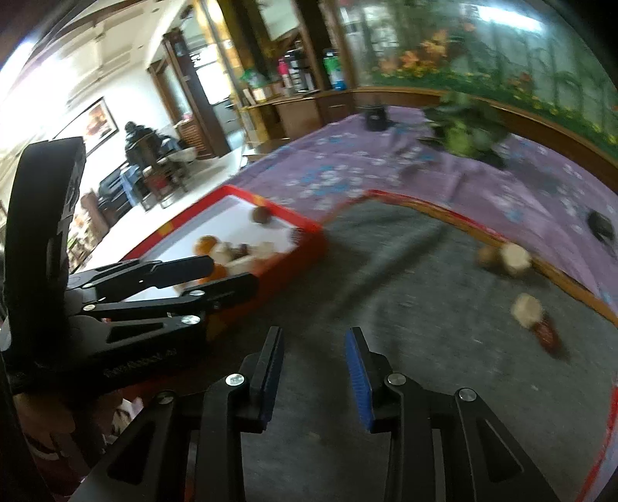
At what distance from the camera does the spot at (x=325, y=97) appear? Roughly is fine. 120 cm
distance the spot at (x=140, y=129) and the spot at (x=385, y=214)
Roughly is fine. 307 cm
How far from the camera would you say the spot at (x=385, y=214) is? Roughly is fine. 25 cm
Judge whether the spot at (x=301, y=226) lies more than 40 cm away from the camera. nope
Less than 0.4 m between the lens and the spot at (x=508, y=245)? yep
